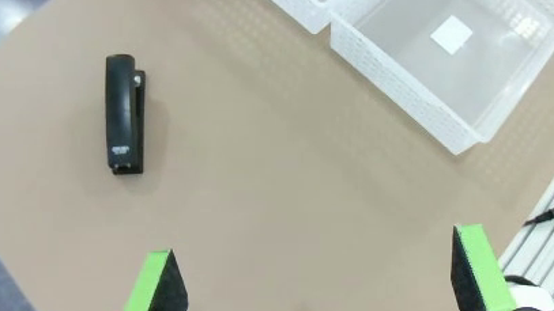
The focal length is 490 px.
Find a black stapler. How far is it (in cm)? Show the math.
Position in the image: (127, 82)
Edges: (125, 55), (125, 173)
Apparent size = 173 - 55 = 118 px
True size: about 12.0 cm
Distance = focal length * true size / apparent size = 490 * 12.0 / 118 = 49.8 cm
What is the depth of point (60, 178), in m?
0.488
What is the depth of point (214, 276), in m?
0.459
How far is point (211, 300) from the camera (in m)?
0.448
